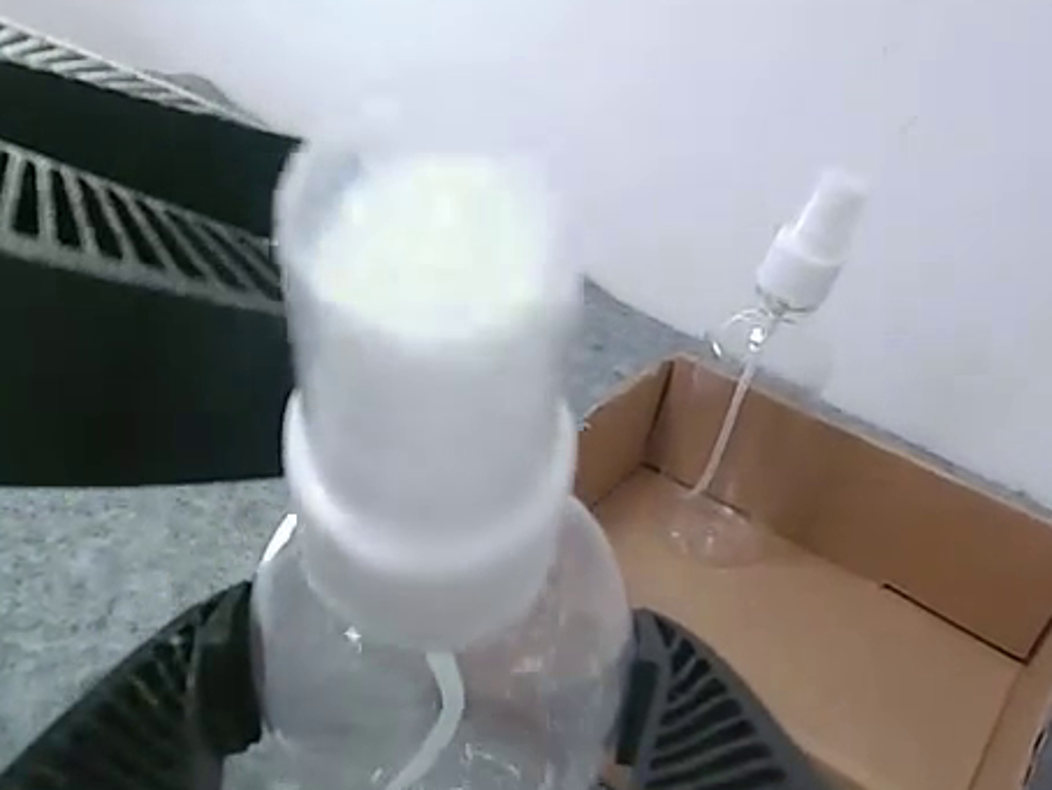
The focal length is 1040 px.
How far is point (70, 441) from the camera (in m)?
0.094
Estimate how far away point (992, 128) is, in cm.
41.2
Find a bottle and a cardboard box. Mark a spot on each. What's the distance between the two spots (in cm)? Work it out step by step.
Bottle: pixel (765, 344), depth ≈ 34.7 cm
Cardboard box: pixel (904, 619), depth ≈ 36.0 cm
Offset across the image ≈ 10.7 cm
Depth offset = 36.0 − 34.7 = 1.3 cm
Total distance = √(offset across the image² + depth offset²) = √(10.7² + 1.3²) = 10.8 cm
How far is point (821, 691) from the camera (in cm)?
32.7
